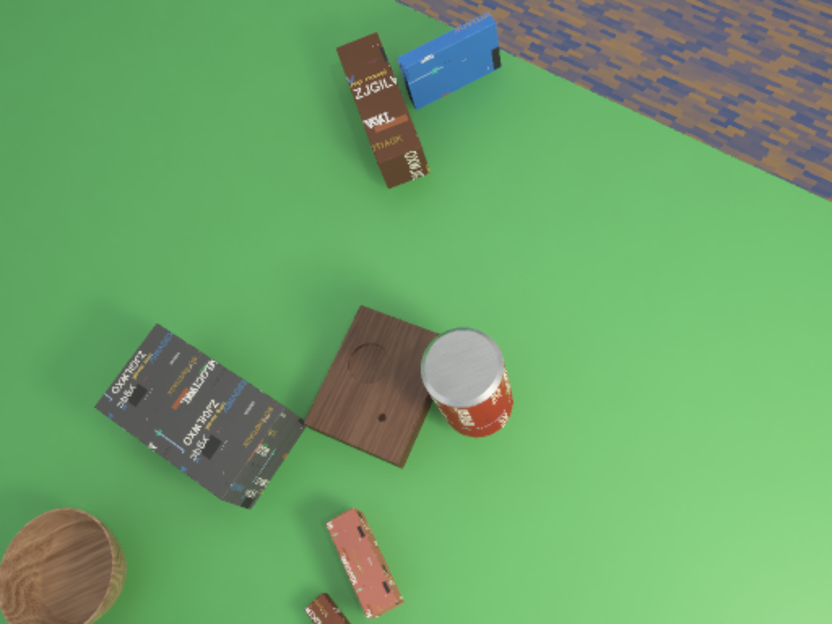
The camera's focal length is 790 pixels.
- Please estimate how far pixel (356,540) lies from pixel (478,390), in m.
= 0.177
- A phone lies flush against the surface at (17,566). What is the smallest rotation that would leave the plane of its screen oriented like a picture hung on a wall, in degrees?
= 15
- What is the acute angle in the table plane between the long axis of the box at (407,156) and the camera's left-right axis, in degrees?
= 72
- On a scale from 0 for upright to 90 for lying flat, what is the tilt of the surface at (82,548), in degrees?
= 90
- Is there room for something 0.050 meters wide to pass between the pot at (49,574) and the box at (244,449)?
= Yes.
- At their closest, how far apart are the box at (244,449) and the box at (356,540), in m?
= 0.078
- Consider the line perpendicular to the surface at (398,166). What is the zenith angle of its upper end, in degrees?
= 90
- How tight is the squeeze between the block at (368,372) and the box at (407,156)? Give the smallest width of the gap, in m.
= 0.140
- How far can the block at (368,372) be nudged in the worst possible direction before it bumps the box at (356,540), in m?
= 0.049
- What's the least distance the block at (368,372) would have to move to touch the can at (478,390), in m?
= 0.007
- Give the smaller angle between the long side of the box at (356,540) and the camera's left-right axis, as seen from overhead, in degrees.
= 63
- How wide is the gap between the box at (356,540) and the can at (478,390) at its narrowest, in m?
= 0.111
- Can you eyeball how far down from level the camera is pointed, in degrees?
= 67
